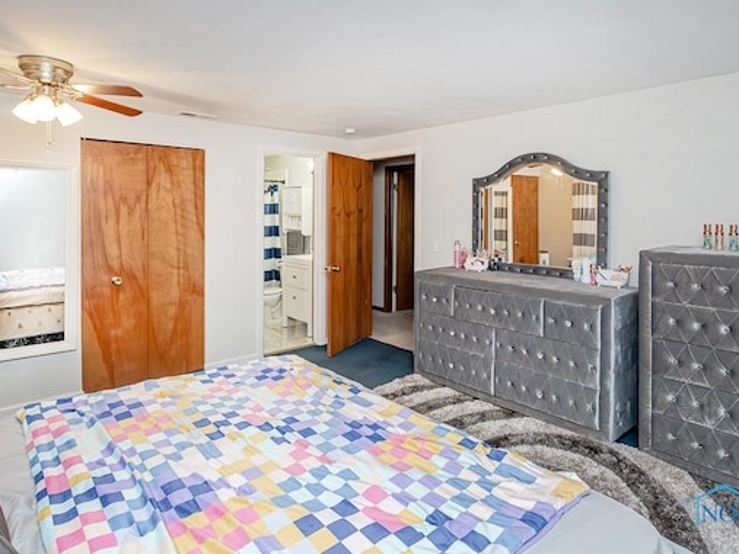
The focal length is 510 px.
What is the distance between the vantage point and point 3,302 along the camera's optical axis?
12.5 ft

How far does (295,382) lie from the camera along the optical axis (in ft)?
8.30

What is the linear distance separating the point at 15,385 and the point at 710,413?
4.64 m

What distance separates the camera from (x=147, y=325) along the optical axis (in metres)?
4.45

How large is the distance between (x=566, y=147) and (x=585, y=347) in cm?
161

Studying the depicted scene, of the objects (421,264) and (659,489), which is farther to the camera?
(421,264)

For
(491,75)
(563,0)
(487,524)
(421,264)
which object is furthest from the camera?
(421,264)

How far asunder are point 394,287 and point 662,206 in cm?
461

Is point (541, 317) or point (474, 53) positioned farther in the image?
point (541, 317)

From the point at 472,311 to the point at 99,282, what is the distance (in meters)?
3.00

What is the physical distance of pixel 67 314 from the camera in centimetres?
410

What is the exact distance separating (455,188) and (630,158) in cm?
165

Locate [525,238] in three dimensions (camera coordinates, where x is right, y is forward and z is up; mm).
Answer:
(1311, 4246, 324)

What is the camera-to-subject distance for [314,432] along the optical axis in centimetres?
196

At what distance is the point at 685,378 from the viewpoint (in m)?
2.81

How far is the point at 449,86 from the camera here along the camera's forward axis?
3.41 metres

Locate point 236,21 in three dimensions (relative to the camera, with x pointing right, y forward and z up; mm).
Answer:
(-590, 2295, 1142)

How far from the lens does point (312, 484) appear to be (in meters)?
1.59

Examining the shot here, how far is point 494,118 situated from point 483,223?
911 millimetres

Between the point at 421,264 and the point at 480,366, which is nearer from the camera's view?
the point at 480,366

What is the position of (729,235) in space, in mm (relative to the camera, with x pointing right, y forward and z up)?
(2172, 3017, 250)

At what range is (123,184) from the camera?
4.25 meters

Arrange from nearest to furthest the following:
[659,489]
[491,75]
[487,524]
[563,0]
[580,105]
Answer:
[487,524]
[563,0]
[659,489]
[491,75]
[580,105]
